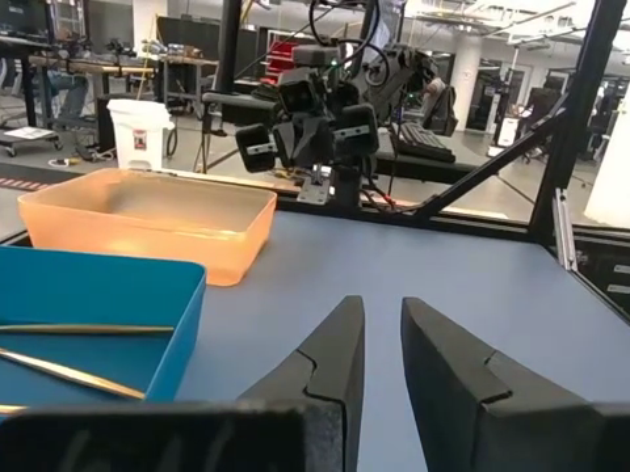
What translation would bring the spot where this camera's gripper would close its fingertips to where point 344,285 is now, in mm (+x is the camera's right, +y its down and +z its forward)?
(19, 40, 411)

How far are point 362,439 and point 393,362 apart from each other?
0.098 m

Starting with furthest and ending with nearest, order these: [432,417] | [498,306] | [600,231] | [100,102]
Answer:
1. [100,102]
2. [600,231]
3. [498,306]
4. [432,417]

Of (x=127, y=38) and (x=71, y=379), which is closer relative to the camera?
(x=71, y=379)

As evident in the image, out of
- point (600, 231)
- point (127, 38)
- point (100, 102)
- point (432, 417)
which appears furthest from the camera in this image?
point (127, 38)

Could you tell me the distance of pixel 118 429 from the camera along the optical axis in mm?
36

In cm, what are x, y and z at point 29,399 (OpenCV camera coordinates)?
(-19.8, 11.4, 30.7)

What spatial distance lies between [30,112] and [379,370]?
207.90 inches

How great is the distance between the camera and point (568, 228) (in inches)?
26.31

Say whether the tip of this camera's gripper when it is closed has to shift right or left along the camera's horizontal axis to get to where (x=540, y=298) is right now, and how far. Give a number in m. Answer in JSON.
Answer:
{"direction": "right", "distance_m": 0.279}

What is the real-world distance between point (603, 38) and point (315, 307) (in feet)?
2.060

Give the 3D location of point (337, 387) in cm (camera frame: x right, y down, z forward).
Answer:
(0.3, 2.2, 6.2)

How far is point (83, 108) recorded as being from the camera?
479.0 centimetres

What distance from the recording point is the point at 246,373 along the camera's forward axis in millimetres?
355

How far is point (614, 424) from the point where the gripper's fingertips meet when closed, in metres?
0.076

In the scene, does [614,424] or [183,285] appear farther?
[183,285]

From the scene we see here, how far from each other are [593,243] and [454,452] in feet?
2.720

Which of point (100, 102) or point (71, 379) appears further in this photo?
point (100, 102)

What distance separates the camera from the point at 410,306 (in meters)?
0.098

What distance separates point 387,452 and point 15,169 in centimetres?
421.2

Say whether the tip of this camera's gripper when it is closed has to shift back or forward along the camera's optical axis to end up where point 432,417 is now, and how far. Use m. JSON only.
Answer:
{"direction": "back", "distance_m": 0.029}

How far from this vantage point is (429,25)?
4.359 metres

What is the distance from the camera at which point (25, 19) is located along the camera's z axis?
4.034m

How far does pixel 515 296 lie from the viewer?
21.04 inches

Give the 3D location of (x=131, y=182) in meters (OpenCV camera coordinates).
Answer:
(-0.279, -0.081, 0.671)

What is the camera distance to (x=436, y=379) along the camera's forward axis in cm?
7.6
